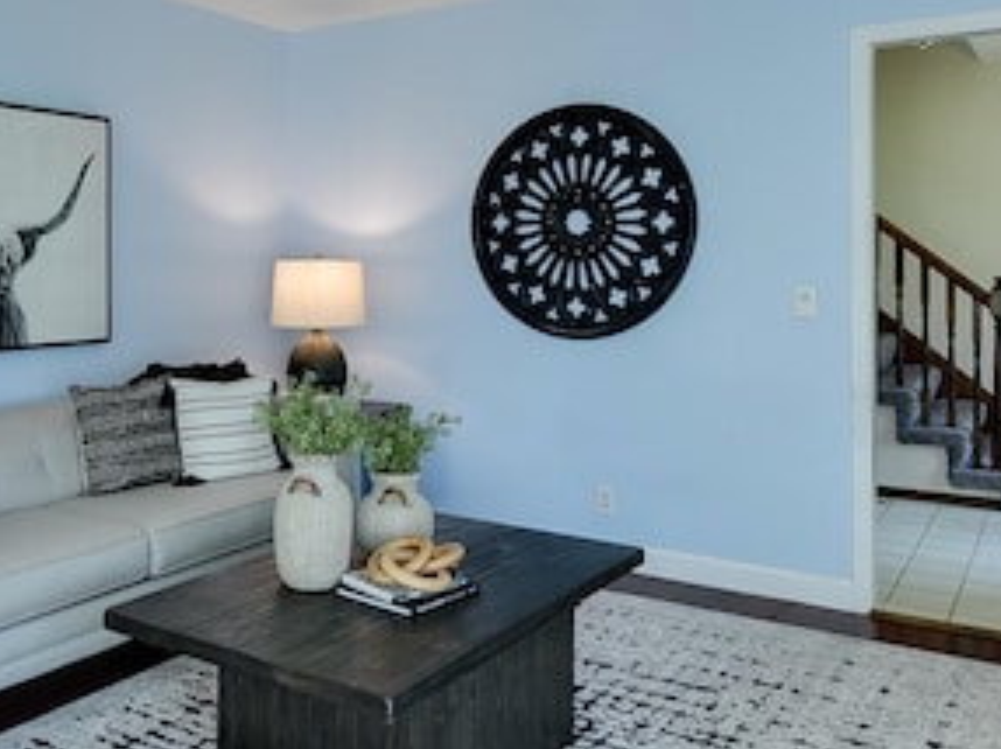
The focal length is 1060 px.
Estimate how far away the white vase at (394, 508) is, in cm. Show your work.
Opposite edges: (375, 472), (375, 550)
True span ≈ 21.5 cm
Span in pixels = 550 − 472 = 78 px
Distance = focal length × true span / span in pixels = 1060 × 21.5 / 78 = 292.2 cm
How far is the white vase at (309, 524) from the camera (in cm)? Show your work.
Opposite edges: (311, 455), (311, 593)
True span ≈ 35.5 cm
Span in pixels = 593 − 455 = 138 px
Distance = focal length × true span / span in pixels = 1060 × 35.5 / 138 = 272.7 cm
